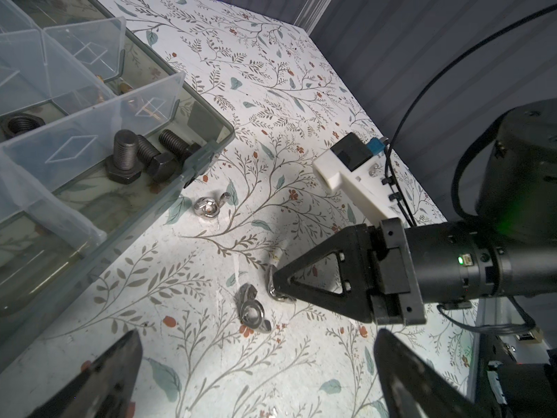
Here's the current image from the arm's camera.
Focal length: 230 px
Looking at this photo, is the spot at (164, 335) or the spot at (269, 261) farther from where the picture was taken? the spot at (269, 261)
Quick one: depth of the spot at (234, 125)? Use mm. 299 millimetres
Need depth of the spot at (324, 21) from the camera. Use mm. 652 millimetres
